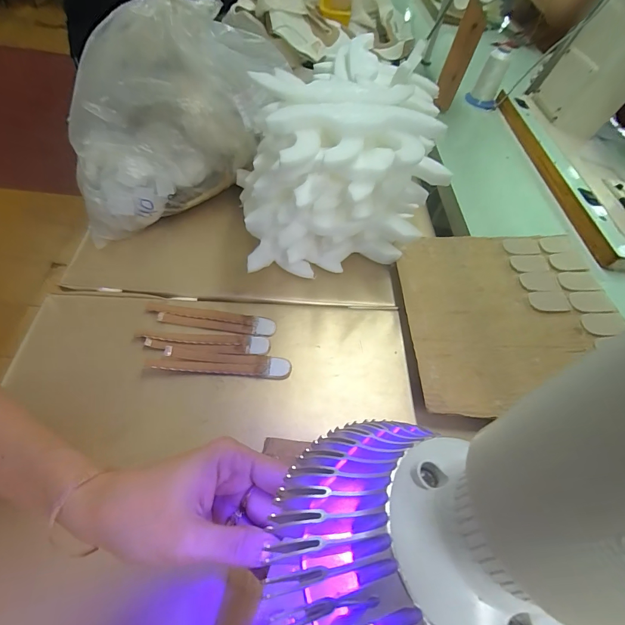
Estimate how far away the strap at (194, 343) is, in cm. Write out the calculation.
Edge pixels: (134, 338), (270, 344)
Real size ~ 15.7 cm
Size in pixels = sqrt((270 - 134)**2 + (344 - 338)**2) = 136 px
Focal length ~ 350 px
Depth = focal length * real size / size in pixels = 350 * 15.7 / 136 = 40.4 cm
